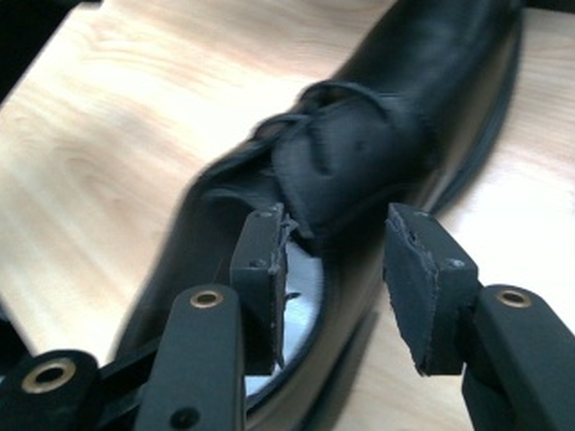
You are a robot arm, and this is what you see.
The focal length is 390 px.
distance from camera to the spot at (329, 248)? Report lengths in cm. That's 12.2 cm.
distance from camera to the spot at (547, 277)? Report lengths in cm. That's 17.5 cm.
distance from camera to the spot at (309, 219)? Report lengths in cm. That's 11.5 cm.
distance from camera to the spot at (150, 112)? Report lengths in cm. That's 34.1 cm.
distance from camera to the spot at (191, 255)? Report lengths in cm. That's 15.3 cm.
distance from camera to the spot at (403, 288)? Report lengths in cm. That's 8.9 cm.
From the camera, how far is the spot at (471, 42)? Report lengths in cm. Looks like 17.6 cm.
